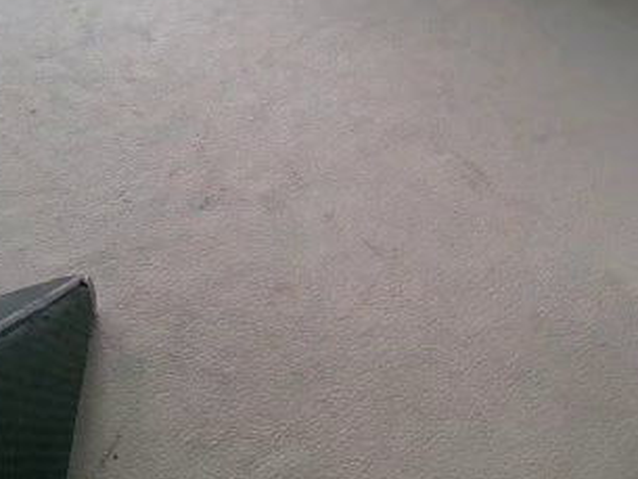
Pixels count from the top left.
depth at the point at x=99, y=463 (inches): 3.8
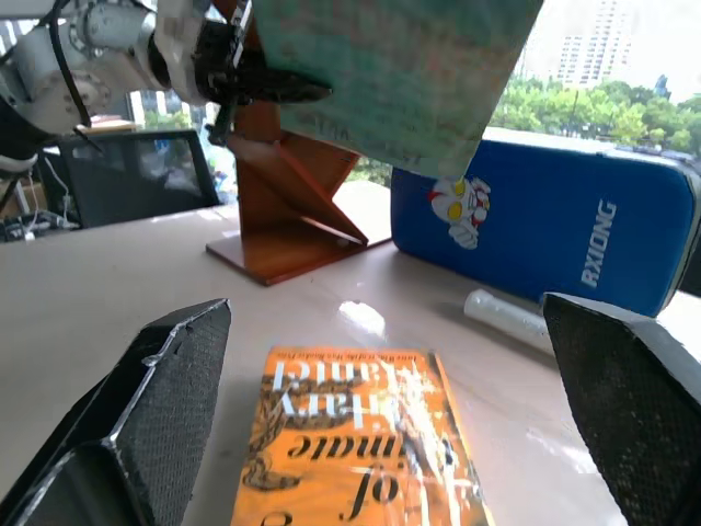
depth at the point at x=98, y=22 (inches): 12.9
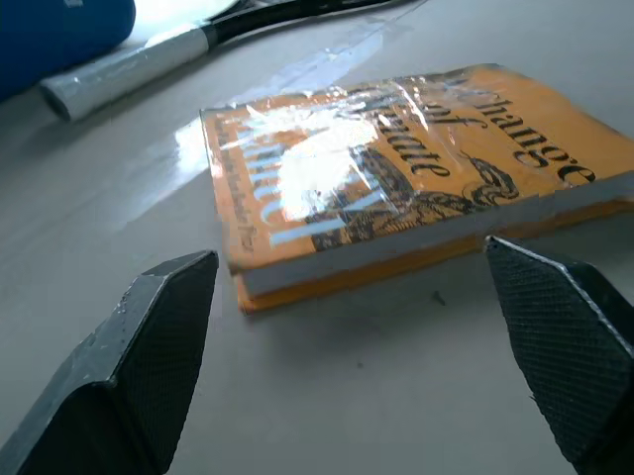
depth at the point at x=195, y=351 (inches): 3.3
